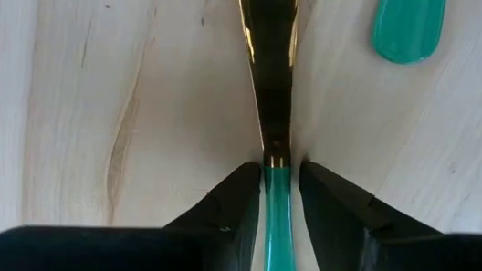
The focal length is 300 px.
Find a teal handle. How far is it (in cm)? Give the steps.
Pixel: (412, 4)
Edge pixels: (380, 1), (444, 12)
Apparent span = sqrt((444 - 380)^2 + (12 - 1)^2) = 65 px
Physical span ≈ 1.9 cm
Depth = focal length * physical span / apparent span = 300 * 1.9 / 65 = 8.8 cm
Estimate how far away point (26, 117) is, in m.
0.103
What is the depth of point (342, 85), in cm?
9.6
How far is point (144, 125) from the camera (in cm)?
10.3
